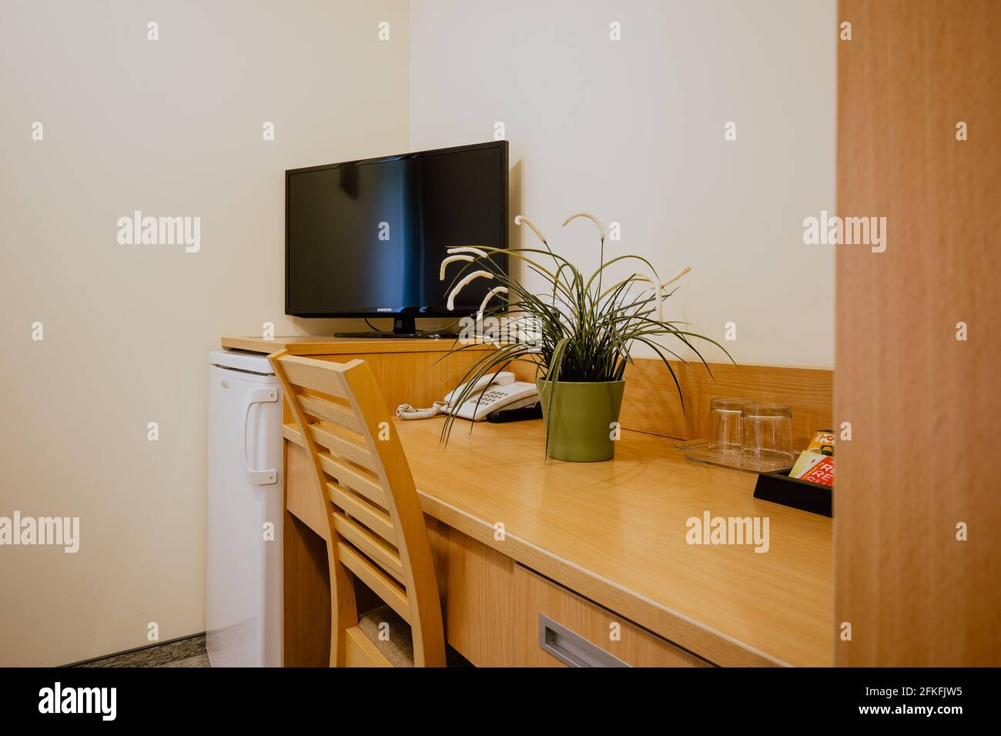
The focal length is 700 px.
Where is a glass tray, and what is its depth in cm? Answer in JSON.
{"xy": [731, 459], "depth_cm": 115.5}
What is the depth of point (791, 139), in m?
1.216
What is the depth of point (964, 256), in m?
0.458
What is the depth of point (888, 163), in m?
0.479
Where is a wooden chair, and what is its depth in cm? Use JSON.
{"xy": [364, 516], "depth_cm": 100.8}
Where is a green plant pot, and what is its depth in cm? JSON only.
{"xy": [581, 419], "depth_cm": 116.2}
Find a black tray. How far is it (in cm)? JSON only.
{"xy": [794, 493], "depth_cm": 93.0}
